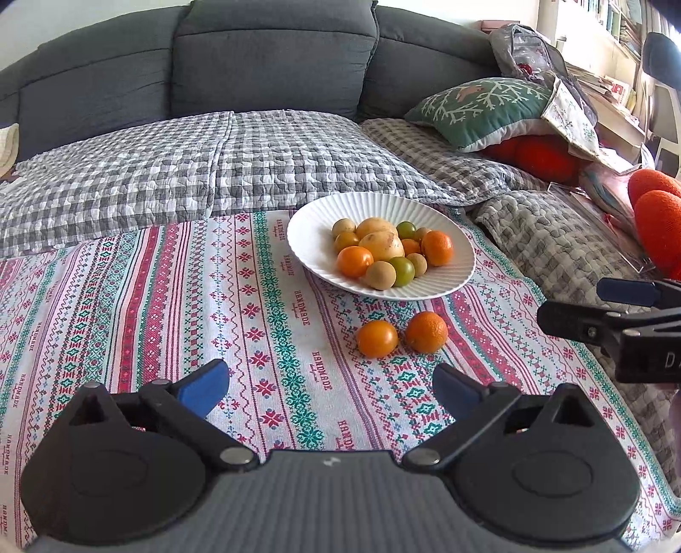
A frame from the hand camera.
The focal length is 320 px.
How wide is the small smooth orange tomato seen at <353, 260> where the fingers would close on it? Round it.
Around 3 cm, I'd say.
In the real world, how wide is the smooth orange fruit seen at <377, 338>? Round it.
Just about 4 cm.
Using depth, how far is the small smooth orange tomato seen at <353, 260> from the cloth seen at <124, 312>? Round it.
That's roughly 24 cm.
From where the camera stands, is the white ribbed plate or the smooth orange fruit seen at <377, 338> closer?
Going with the smooth orange fruit.
